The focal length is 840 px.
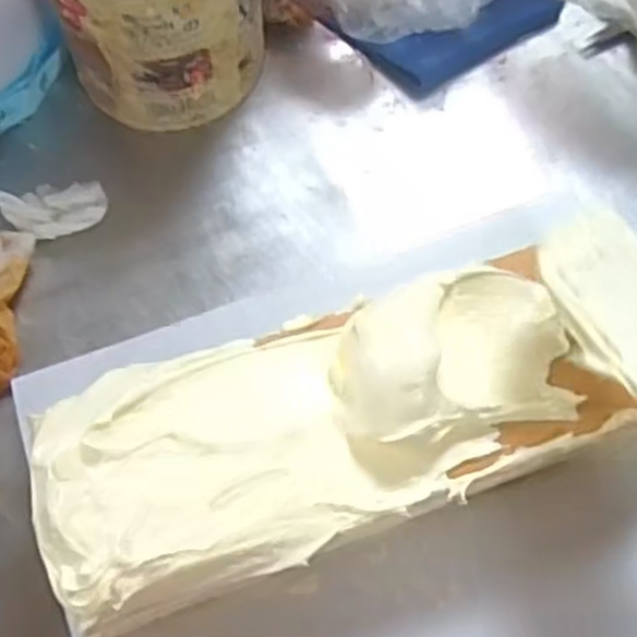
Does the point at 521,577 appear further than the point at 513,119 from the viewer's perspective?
No

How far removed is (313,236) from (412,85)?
13.9cm

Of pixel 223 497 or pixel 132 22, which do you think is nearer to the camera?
pixel 223 497

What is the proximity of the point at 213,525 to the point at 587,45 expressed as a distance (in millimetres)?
450

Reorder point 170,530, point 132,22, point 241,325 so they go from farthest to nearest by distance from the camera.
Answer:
point 241,325 > point 132,22 > point 170,530

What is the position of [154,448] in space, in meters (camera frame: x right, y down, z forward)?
(-0.085, 0.067, 0.430)

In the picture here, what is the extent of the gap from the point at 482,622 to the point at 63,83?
458 mm

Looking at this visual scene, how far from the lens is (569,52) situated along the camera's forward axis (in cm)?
63.3

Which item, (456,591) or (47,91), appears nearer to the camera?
(456,591)

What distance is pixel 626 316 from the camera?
40.2 cm

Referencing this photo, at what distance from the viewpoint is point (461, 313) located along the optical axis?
0.46 meters

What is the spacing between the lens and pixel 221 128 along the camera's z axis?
0.61 metres

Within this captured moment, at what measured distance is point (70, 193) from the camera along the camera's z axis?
0.56 m

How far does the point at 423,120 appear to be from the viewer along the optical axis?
623 millimetres

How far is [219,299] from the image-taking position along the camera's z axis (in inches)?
22.33

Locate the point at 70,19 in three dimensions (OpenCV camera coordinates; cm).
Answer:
(-15.5, -18.7, 50.4)

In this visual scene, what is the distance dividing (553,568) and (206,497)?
20.6cm

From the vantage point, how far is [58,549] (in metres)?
0.42

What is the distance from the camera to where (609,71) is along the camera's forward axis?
2.072ft

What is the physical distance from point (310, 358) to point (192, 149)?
230 millimetres

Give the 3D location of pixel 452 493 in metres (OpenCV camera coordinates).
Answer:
(0.067, 0.088, 0.437)

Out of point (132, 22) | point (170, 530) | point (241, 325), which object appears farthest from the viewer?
point (241, 325)

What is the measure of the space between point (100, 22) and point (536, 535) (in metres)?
0.40
